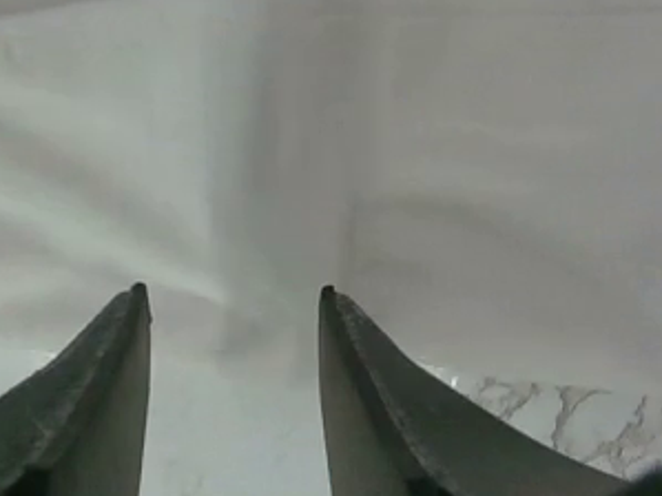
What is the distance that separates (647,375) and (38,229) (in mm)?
139

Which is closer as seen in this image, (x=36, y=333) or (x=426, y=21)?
(x=426, y=21)

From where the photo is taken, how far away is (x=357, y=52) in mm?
176

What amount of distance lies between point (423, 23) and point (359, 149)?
0.095 feet

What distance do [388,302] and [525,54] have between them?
60mm

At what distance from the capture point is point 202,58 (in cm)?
17.6

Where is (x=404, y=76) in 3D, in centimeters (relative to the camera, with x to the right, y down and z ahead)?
(1.5, -3.5, 17.8)

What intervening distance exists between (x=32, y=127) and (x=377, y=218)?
0.077m

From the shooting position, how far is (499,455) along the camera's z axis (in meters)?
0.084

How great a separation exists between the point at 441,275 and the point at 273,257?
0.037m

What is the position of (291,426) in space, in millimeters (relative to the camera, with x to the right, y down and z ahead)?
(-10, 41, 204)

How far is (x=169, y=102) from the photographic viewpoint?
178mm

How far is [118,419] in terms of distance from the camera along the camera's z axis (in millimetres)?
112

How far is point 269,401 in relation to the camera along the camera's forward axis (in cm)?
20.2

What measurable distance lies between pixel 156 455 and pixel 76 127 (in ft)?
0.264

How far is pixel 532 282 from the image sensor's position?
0.194 meters

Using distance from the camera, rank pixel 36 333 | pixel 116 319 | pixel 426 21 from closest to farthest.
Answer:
1. pixel 116 319
2. pixel 426 21
3. pixel 36 333

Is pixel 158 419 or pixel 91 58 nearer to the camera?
pixel 91 58

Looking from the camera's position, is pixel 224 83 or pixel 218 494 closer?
pixel 224 83

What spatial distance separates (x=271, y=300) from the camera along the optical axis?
0.193 m

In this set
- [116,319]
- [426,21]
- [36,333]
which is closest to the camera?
[116,319]

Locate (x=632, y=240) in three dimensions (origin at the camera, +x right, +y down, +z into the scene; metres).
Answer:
(0.064, -0.002, 0.191)

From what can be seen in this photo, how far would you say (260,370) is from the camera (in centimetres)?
19.9
